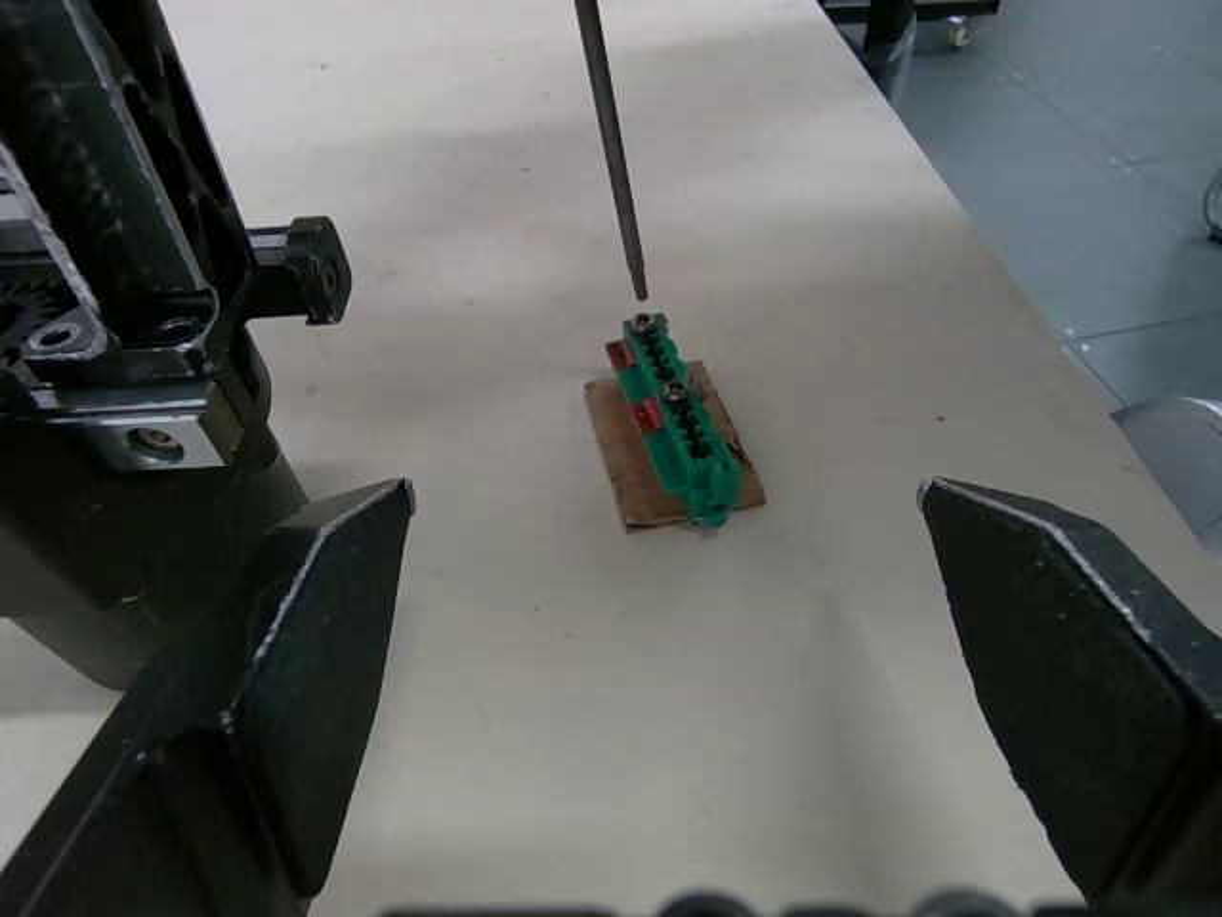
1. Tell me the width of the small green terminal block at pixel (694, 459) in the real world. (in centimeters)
1.3cm
